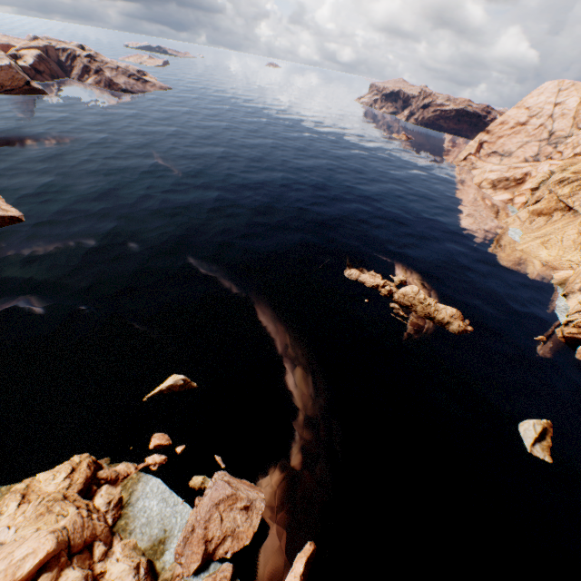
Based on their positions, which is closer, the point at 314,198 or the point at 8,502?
the point at 8,502

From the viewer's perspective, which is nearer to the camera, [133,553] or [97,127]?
[133,553]

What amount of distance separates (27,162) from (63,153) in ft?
23.9

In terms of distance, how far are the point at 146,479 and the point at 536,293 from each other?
57526 mm

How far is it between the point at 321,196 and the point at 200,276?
3681 cm

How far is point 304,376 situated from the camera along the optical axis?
2872cm

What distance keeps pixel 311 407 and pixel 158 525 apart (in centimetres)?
1372

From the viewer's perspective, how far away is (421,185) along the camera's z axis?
79.2m

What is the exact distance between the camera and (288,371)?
28844mm

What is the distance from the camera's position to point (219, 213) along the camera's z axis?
50.8 metres

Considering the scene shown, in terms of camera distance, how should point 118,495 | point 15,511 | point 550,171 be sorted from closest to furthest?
1. point 15,511
2. point 118,495
3. point 550,171

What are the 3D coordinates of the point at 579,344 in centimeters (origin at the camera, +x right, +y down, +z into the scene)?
(3633, 679, 3650)

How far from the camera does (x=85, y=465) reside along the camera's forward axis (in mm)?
19031

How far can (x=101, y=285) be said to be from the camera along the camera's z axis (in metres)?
33.8

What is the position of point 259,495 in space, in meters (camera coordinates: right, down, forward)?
(-2.11, 13.79, 19.56)

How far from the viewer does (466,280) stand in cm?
4622

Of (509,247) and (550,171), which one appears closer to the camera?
(509,247)

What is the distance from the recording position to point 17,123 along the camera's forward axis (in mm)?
69625

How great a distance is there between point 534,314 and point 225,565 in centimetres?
4812

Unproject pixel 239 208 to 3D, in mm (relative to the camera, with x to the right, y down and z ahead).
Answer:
(-9446, -15130, 53500)

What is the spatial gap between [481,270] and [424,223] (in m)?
15.8

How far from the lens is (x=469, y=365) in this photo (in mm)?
32969

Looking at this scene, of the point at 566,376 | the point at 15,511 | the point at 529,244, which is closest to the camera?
the point at 15,511
